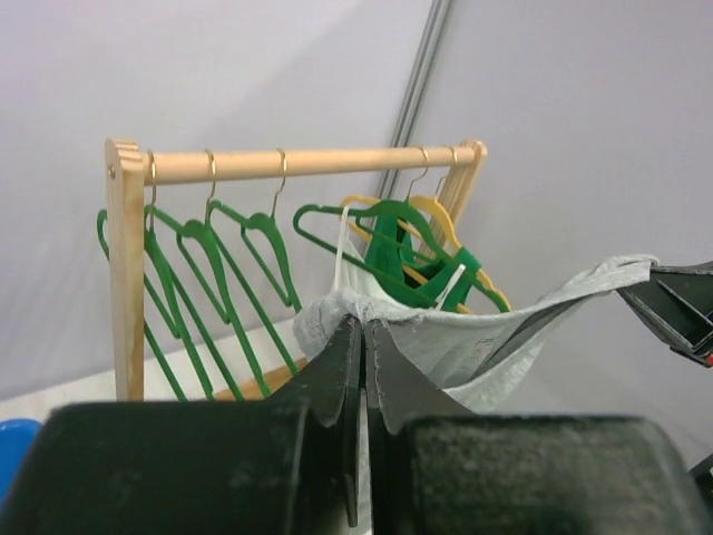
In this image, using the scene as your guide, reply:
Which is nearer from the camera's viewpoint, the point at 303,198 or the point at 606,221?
the point at 606,221

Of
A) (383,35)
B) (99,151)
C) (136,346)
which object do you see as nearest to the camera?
(136,346)

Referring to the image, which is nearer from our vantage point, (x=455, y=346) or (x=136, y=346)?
(x=455, y=346)

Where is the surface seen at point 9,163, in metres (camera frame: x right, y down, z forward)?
(-0.467, -0.139, 0.569)

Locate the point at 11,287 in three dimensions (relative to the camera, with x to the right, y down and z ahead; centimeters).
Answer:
(-53.8, 2.9, 66.1)

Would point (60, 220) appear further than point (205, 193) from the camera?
No

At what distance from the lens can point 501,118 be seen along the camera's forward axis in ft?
2.53

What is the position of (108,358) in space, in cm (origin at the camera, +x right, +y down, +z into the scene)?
(-49.6, 17.6, 84.4)

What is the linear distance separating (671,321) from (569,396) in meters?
0.52

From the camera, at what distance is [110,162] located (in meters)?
0.36

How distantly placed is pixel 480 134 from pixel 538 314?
26.16 inches

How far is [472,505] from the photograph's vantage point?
2.9 cm

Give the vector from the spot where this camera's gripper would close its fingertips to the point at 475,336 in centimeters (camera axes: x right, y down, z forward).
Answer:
(5.0, 1.1, 4.7)

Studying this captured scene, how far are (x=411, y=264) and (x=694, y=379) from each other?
0.45m

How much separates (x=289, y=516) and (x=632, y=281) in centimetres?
35.5

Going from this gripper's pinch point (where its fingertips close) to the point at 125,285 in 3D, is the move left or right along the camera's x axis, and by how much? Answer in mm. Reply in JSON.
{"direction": "left", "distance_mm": 221}

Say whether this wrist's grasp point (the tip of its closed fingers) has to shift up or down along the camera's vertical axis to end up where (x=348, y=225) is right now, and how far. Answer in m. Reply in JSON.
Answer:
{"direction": "up", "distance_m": 0.090}

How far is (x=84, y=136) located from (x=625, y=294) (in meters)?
0.68

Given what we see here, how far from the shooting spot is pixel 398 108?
927mm

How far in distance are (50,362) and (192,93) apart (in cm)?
54.2

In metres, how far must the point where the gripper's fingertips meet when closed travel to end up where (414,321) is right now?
0.05

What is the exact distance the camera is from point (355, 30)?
76.2 cm

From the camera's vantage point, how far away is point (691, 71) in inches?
21.74

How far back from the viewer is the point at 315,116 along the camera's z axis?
812mm

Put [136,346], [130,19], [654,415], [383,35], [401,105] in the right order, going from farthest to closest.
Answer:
1. [401,105]
2. [383,35]
3. [654,415]
4. [130,19]
5. [136,346]

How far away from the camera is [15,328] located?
27.54 inches

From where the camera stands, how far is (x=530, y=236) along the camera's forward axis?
0.76m
